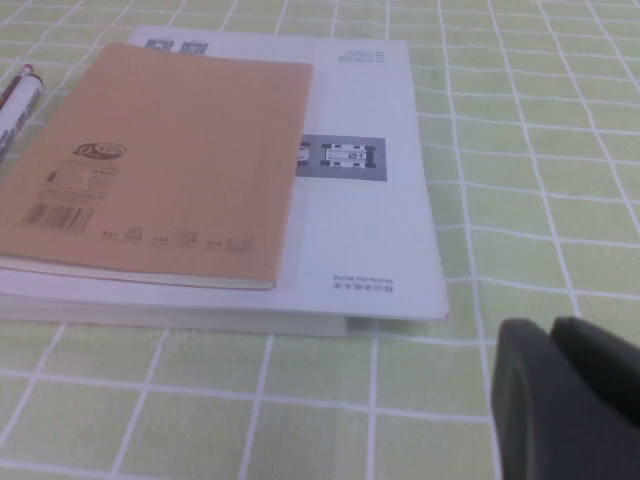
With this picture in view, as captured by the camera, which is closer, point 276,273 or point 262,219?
point 276,273

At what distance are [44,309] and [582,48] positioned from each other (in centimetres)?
45.7

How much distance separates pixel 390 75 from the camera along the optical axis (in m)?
0.42

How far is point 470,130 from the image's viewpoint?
1.338ft

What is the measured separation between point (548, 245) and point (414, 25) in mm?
290

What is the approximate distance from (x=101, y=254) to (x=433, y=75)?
30.2cm

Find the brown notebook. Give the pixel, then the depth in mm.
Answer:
[161,150], 334 mm

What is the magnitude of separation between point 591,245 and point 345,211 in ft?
0.44

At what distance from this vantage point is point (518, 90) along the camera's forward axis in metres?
0.45

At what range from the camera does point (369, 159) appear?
1.140ft

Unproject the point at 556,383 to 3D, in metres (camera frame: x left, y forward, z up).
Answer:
(-0.033, 0.083, -0.019)

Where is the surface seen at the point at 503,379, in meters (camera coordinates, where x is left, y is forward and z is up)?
(-0.035, 0.112, -0.024)

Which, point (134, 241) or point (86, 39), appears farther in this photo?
point (86, 39)

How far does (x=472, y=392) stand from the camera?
255mm

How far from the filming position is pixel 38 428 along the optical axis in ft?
0.79

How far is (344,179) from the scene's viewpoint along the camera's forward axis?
33.2 cm

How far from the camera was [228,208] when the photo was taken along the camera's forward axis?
300 millimetres

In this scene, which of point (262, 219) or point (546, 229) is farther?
point (546, 229)
